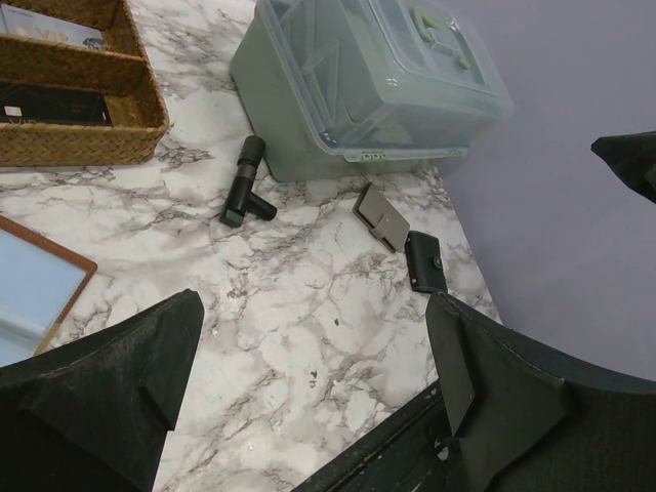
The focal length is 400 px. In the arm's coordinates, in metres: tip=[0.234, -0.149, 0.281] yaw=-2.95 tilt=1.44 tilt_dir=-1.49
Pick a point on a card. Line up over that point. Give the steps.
Card: at (24, 23)
Where the gripper would land: (111, 399)
Gap right in the picture ≈ -0.165 m
Gap up in the picture ≈ 0.319 m
Picture right, in the arm's axes = (cos(yaw), sin(yaw)) = (cos(-2.95), sin(-2.95)) = (-0.982, -0.190)
Picture up, in the arm's axes = (-sin(yaw), cos(yaw)) = (0.190, -0.982)
Move = gap right × picture right + gap up × picture up = -0.165 × (-0.982, -0.190) + 0.319 × (0.190, -0.982) = (0.223, -0.282) m
Target = tip + move = (0.234, -0.149) + (0.223, -0.282) = (0.457, -0.431) m
Length of the move = √(0.223² + (-0.282)²) = 0.360 m
Lined up before moving (within 0.02 m)? 0.360 ≥ 0.02, so no
